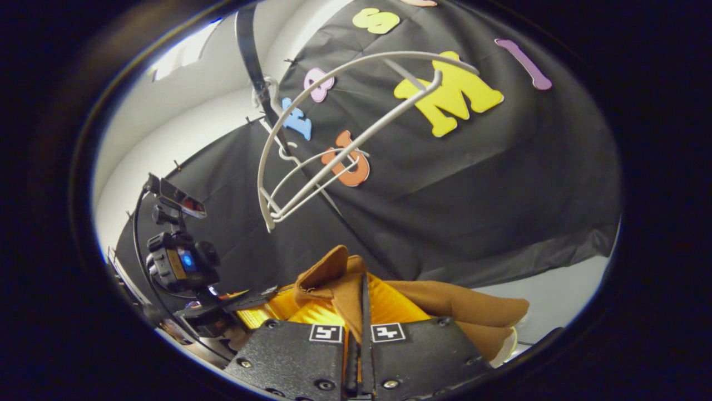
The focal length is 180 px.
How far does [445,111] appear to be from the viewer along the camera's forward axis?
49.4 cm

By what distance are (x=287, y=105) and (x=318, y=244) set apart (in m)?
1.046

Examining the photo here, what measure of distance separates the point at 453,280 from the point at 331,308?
3.680 ft

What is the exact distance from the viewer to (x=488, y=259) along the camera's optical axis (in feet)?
2.483

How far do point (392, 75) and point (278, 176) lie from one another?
854 mm

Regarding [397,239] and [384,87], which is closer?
[384,87]

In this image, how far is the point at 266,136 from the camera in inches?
35.56

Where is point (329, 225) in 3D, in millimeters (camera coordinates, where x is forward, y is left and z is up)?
(982, 156, -136)

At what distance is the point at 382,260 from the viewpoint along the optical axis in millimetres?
998

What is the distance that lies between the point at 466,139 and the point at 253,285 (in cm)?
150.2

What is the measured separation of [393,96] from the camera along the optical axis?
57.0 centimetres

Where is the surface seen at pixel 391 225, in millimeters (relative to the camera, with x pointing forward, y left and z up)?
(898, -175, -125)

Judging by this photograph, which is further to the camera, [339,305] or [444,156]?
[444,156]

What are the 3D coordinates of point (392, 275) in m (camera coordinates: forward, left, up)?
(1.009, -0.221, -0.504)

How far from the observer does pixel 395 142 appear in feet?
2.218

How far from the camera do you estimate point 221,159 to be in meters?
0.819

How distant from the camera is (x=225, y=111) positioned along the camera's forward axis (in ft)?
4.341

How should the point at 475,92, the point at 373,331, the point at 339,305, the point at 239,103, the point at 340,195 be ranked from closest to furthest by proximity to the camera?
the point at 373,331, the point at 339,305, the point at 475,92, the point at 340,195, the point at 239,103

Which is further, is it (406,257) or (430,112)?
(406,257)

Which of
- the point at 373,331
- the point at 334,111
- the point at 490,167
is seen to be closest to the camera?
the point at 373,331

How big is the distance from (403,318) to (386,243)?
0.902 meters

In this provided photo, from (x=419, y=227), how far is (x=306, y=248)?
0.709 m

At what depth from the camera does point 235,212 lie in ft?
3.028
